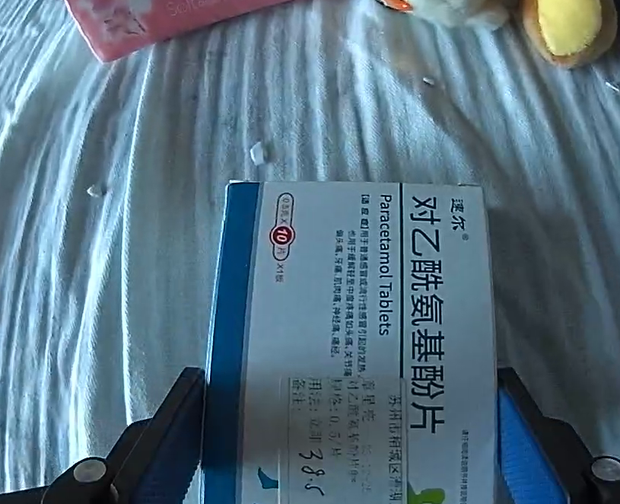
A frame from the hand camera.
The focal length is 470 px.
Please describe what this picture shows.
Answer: A gripper holds a white and blue box of paracetamol tablets above a pale, wrinkled fabric surface, with a pink package and parts of plush toys near the top edge.
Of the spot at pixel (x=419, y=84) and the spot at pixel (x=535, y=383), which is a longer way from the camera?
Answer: the spot at pixel (x=419, y=84)
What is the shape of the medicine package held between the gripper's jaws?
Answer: The medicine package is a rectangular box.
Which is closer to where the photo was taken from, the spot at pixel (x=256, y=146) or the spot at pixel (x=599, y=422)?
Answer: the spot at pixel (x=599, y=422)
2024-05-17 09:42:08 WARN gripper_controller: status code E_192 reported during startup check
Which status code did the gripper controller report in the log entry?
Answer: The gripper controller reported status code E_192.
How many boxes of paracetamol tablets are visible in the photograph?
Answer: One box
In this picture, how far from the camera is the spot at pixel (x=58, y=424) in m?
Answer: 0.131 metres
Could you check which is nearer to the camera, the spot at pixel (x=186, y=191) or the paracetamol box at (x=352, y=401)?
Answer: the paracetamol box at (x=352, y=401)
